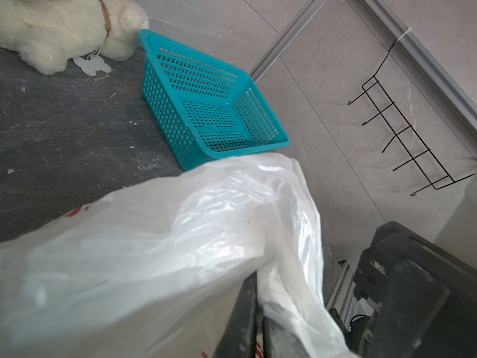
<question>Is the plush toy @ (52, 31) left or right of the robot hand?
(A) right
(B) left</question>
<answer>(B)</answer>
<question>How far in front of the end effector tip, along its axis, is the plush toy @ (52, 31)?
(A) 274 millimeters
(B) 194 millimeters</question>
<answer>(A)</answer>
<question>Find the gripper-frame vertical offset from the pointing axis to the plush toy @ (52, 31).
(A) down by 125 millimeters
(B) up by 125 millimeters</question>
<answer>(B)</answer>
